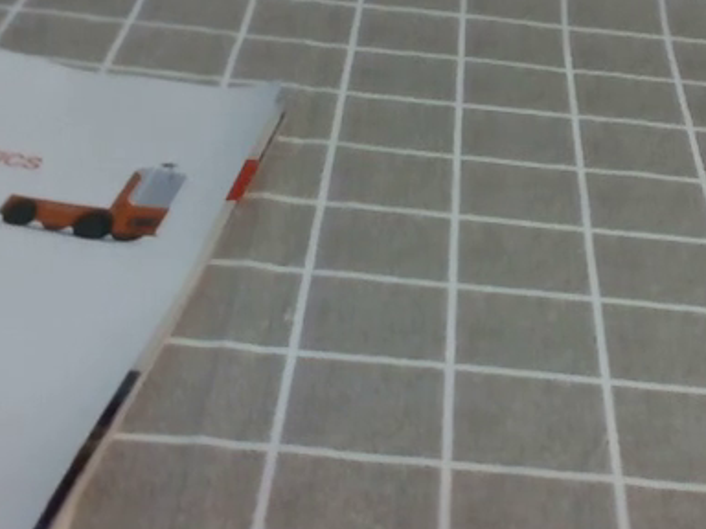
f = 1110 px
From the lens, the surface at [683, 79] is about 19.2 in away.
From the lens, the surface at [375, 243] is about 15.1 in away.
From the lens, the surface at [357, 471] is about 12.0 in away.
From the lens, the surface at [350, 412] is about 12.7 in away.
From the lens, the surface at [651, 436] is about 12.7 in away.
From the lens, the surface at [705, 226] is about 15.9 in away.
